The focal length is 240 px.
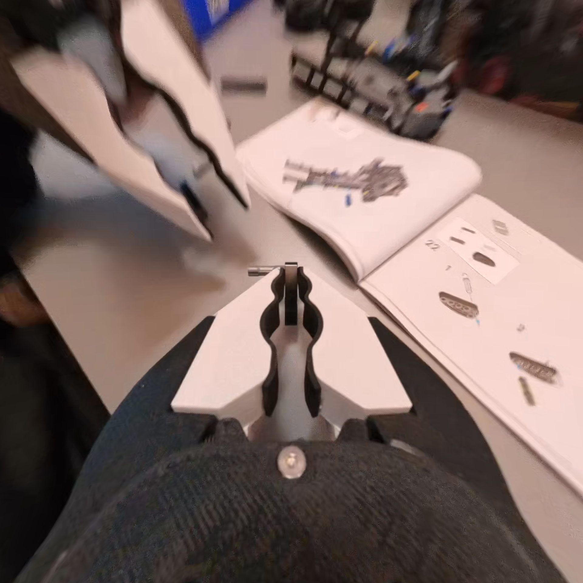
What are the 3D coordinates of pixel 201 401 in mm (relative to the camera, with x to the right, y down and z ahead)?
(-24, 29, 65)

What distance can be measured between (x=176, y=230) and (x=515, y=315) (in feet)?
0.874

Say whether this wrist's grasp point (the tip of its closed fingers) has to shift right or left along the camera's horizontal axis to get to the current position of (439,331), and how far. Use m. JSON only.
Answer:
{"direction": "right", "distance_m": 0.098}

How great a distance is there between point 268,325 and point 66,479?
0.664 ft

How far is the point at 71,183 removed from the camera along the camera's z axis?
0.827ft

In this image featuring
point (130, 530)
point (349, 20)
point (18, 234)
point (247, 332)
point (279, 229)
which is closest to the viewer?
point (130, 530)

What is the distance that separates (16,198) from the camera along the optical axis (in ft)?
0.704

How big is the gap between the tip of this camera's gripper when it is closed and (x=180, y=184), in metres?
0.146

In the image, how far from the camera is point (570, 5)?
18.1 centimetres

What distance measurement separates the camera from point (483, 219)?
0.189m

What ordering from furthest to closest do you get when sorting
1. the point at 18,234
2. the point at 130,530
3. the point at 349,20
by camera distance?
1. the point at 349,20
2. the point at 18,234
3. the point at 130,530

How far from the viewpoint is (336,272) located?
189 mm

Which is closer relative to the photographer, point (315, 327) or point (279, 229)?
point (315, 327)

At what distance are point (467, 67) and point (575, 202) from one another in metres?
0.166

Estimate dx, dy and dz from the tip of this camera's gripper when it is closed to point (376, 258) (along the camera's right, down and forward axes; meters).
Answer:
(0.060, -0.009, 0.020)

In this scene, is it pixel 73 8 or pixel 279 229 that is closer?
pixel 73 8

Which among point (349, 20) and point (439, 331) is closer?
point (439, 331)

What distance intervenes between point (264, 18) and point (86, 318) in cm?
44.4

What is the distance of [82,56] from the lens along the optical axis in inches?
4.95

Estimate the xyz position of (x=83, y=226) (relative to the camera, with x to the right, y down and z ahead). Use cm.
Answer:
(-19.5, -6.1, 22.9)

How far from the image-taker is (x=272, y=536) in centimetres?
4.1

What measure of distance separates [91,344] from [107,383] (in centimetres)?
3.5

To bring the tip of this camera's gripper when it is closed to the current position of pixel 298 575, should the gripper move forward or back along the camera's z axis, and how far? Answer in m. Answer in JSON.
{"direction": "back", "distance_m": 0.116}

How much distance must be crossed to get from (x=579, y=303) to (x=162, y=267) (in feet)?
0.990

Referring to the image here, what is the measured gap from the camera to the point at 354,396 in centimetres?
6.6

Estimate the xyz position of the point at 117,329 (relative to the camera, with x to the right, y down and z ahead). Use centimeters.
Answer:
(-13.3, 2.9, 18.8)

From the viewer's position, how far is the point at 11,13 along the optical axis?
0.100 meters
